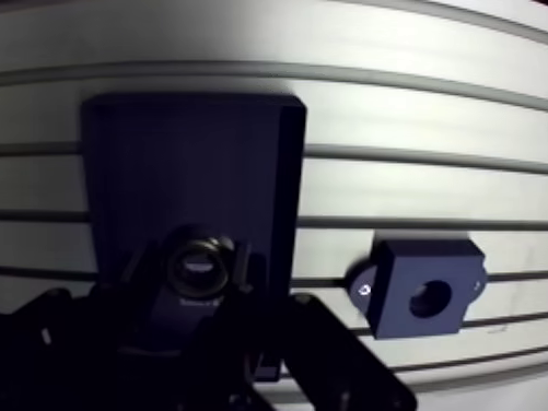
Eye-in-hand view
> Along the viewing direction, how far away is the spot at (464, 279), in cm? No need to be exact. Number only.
28
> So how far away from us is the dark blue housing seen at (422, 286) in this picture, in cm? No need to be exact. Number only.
30
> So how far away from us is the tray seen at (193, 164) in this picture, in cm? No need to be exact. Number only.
25
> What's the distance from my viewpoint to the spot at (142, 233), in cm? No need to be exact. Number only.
27
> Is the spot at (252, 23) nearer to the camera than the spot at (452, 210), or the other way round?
spot at (252, 23)
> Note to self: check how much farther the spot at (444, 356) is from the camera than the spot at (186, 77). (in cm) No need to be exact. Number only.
11
